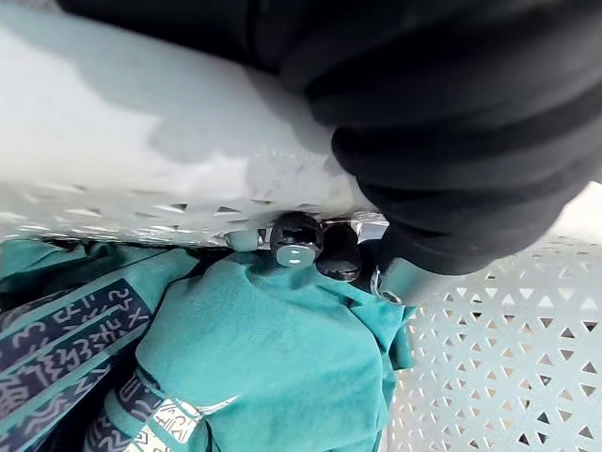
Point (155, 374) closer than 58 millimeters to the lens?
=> Nope
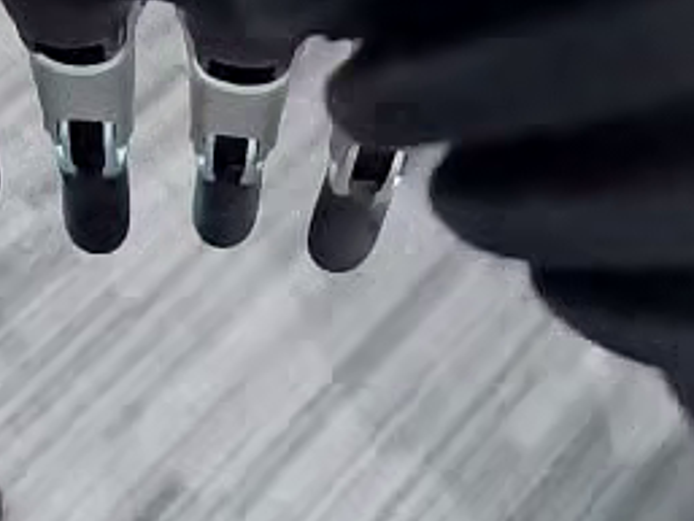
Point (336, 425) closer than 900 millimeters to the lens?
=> Yep
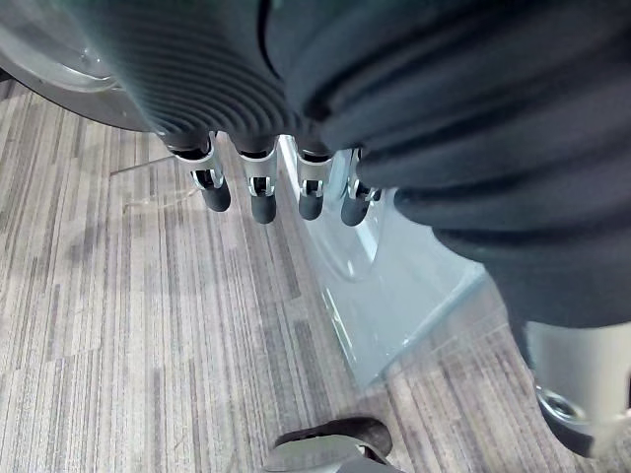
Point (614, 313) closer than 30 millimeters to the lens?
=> Nope
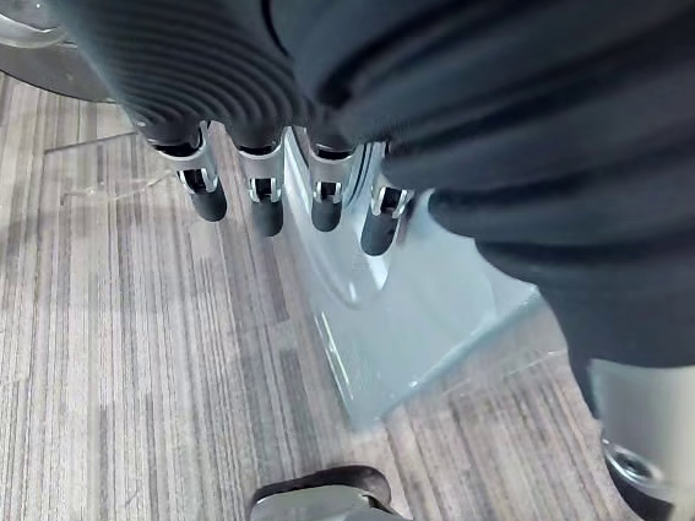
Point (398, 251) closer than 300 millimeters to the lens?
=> Yep
